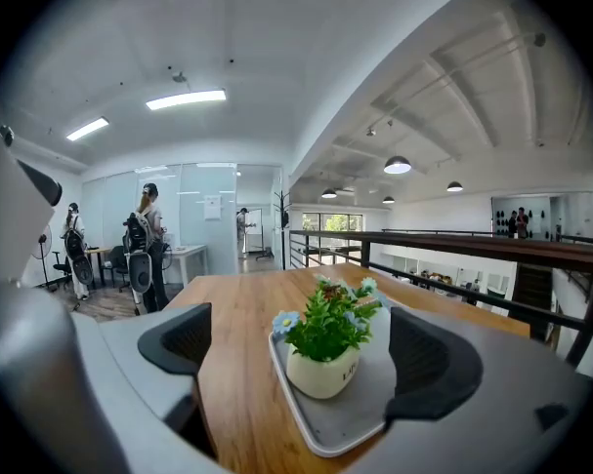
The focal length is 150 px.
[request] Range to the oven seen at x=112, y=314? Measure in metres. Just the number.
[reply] Not in frame
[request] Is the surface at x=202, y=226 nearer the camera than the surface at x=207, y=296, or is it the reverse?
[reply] surface at x=207, y=296
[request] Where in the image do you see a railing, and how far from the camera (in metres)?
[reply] x=427, y=240, 0.59 metres
